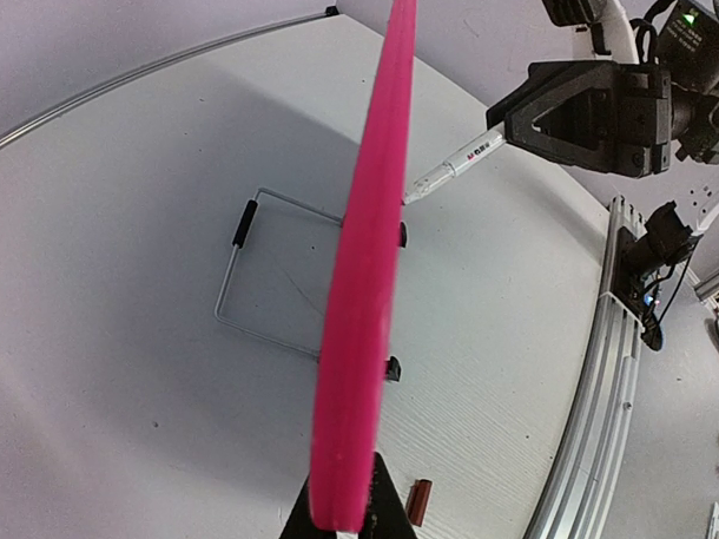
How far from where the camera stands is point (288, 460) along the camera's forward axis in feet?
0.965

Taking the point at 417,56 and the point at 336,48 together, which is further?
the point at 417,56

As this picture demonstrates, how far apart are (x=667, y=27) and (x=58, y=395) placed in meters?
0.541

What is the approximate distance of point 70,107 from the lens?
1.307 feet

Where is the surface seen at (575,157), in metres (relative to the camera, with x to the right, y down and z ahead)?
(0.123, -0.063, 0.199)

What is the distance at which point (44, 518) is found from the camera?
0.197 m

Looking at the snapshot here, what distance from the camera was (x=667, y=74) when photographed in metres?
0.167

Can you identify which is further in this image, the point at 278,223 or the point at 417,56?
the point at 417,56

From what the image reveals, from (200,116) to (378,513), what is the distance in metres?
0.505

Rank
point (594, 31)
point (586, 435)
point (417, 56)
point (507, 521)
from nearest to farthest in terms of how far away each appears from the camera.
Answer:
point (594, 31) < point (507, 521) < point (586, 435) < point (417, 56)

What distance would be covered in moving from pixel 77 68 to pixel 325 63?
0.401 metres

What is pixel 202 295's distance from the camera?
1.121 ft

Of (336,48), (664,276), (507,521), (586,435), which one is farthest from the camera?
(336,48)

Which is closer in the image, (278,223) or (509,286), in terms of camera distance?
(278,223)

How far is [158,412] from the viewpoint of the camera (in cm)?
27.8

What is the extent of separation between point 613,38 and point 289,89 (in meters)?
0.463

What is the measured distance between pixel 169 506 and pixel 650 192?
36.27 inches

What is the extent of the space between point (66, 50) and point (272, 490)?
0.548 meters

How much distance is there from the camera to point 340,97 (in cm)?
57.5

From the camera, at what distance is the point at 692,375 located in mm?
538

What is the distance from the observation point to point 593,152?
0.655 ft

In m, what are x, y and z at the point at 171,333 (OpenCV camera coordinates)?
(-0.160, 0.055, 0.315)

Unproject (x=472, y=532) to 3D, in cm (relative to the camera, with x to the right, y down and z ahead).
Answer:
(10.4, 24.1, 30.5)
